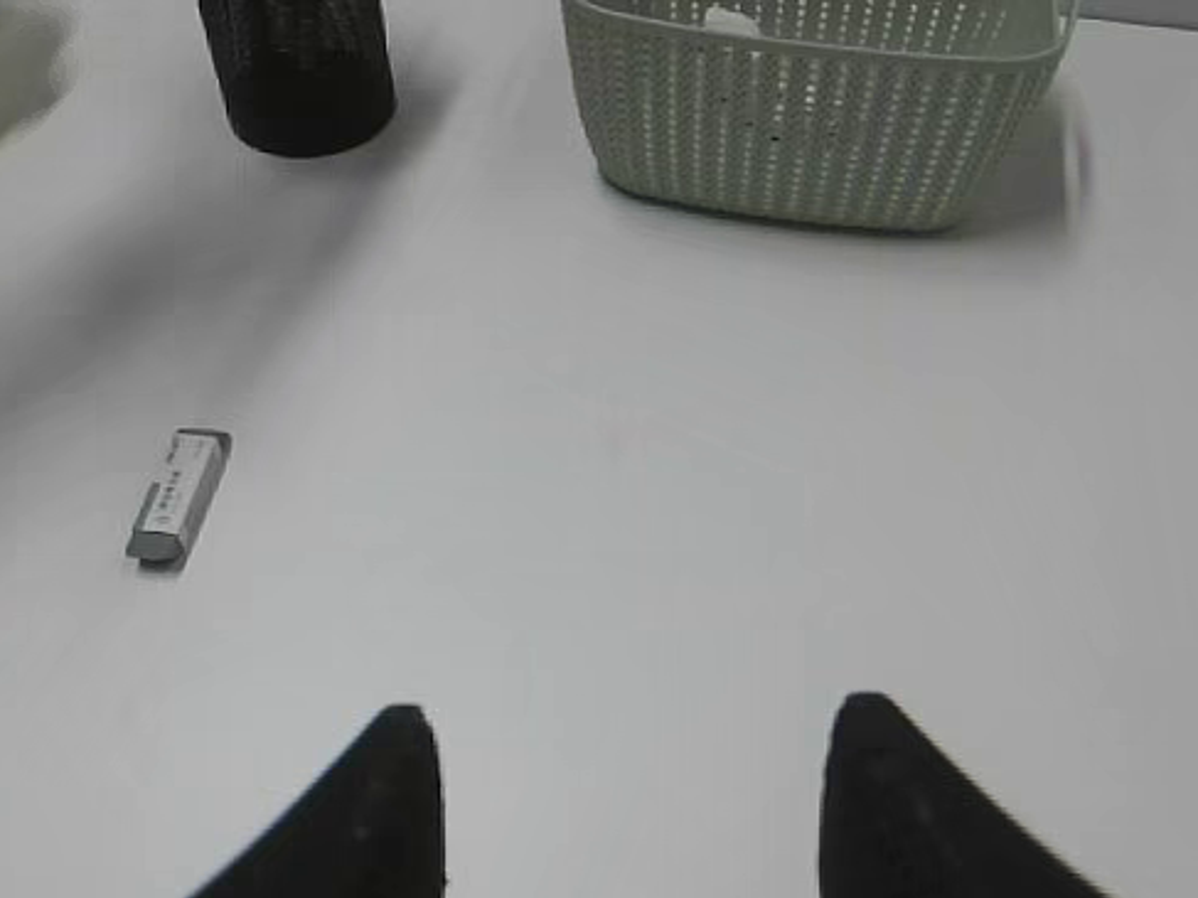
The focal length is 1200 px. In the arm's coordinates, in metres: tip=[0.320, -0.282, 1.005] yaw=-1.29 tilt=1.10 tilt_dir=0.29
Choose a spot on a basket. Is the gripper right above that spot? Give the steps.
Basket: pixel (869, 111)
Going straight down, the gripper lands: below the picture
Offset right in the picture: about 0.092 m
Offset up in the picture: about 0.361 m
Picture right, in the arm's axes = (cos(yaw), sin(yaw)) = (cos(-1.29), sin(-1.29)) = (0.277, -0.961)
Picture up, in the arm's axes = (-sin(yaw), cos(yaw)) = (0.961, 0.277)
Move = offset right * picture right + offset up * picture up = 0.092 * (0.277, -0.961) + 0.361 * (0.961, 0.277) = (0.372, 0.012) m
New position = tip + move = (0.320, -0.282) + (0.372, 0.012) = (0.692, -0.270) m
Distance to move = sqrt(0.372^2 + 0.012^2) = 0.372 m
Lined up (within 0.02 m)? 0.372 >= 0.02, so no
